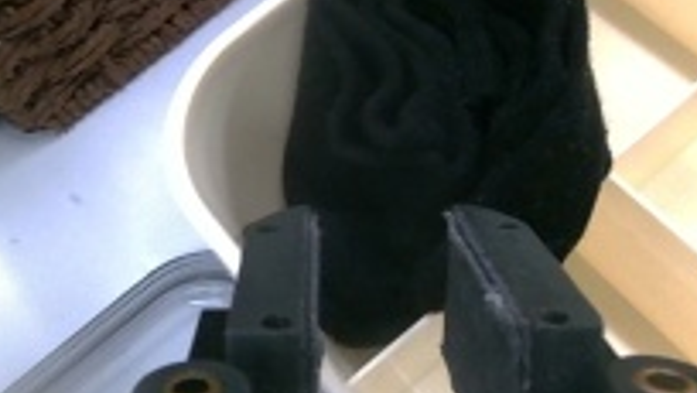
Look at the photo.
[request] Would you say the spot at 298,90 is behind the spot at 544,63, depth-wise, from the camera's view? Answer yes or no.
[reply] yes
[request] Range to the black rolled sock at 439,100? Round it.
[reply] 13 centimeters
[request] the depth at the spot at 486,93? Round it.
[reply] 13 centimeters
